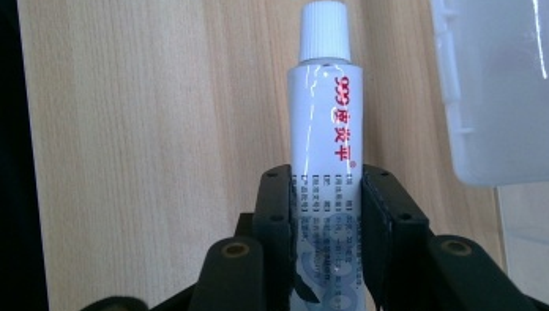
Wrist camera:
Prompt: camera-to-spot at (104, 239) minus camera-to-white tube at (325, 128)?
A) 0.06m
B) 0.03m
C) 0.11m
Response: A

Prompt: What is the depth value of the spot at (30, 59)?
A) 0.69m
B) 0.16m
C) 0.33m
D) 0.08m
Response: B

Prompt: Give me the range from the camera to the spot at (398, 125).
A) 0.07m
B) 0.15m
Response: B

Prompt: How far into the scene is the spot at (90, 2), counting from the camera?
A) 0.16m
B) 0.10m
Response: A

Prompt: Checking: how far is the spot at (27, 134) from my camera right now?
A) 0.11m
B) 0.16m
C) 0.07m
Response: B

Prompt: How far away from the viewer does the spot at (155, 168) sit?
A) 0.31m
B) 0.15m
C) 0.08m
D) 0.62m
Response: B

